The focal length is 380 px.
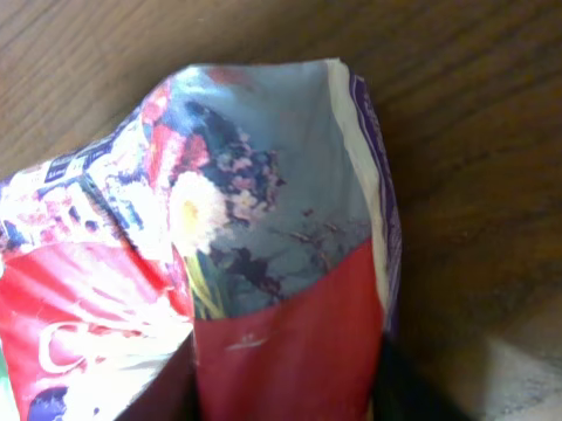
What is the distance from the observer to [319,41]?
0.109 meters

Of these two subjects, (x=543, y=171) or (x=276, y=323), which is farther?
(x=543, y=171)

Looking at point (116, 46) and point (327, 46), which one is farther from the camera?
point (116, 46)

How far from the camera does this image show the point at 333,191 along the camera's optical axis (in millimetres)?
67

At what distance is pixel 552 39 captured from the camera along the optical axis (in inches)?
3.24

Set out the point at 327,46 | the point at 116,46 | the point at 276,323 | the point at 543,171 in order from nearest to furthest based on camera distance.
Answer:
the point at 276,323
the point at 543,171
the point at 327,46
the point at 116,46

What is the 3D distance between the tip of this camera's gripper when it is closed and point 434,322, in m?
0.044

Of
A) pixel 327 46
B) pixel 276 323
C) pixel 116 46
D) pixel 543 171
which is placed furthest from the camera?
pixel 116 46

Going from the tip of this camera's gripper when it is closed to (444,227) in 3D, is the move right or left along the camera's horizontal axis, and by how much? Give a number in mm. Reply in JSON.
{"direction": "right", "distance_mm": 44}

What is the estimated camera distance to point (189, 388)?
6.3cm

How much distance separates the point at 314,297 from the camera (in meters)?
0.064

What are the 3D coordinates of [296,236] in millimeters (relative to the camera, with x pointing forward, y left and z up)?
(63, -3, -4)

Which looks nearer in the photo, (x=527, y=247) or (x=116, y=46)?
(x=527, y=247)

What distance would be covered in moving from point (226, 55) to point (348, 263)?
0.089 metres

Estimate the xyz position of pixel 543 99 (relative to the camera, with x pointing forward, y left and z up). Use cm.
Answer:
(8.5, -5.9, 2.5)

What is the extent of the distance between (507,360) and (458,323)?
0.046 feet

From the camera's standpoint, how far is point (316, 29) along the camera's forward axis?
0.109 metres

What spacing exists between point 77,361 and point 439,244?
0.339 ft

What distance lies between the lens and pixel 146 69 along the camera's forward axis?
0.473 ft

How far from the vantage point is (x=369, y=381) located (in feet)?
0.231

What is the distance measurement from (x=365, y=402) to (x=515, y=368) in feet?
0.162

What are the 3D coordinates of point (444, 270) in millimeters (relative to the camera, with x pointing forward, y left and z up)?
(100, -43, -16)

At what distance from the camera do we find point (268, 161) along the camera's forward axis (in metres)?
0.062

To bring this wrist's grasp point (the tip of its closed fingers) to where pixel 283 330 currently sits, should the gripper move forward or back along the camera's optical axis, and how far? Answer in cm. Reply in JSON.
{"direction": "back", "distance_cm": 3.2}

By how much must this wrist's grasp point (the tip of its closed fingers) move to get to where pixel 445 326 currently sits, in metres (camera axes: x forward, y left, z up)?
(0.007, -0.046, 0.003)

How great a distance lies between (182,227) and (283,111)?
0.026 m

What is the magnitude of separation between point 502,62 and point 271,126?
2.42 inches
